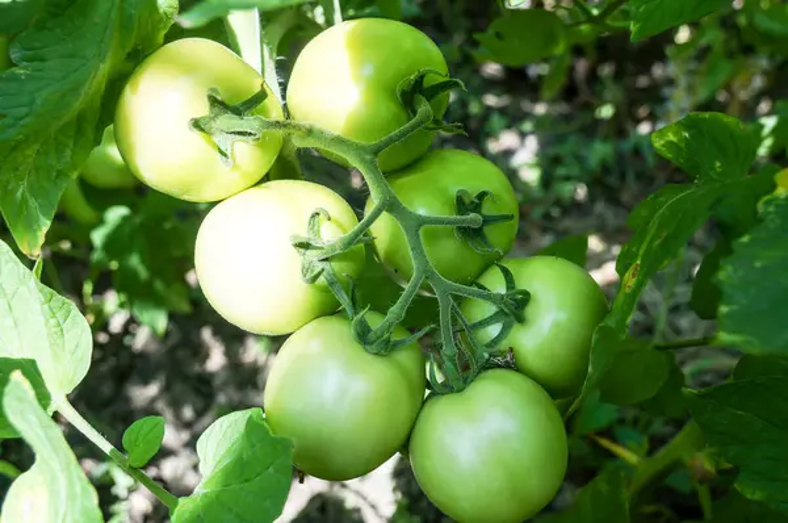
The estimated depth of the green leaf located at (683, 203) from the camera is 18.8 inches.
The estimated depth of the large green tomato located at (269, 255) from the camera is 18.9 inches.
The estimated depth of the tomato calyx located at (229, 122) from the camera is 18.5 inches.
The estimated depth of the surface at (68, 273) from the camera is 37.1 inches.
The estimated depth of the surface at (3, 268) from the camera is 18.4 inches.
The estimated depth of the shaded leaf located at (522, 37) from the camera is 26.6 inches.
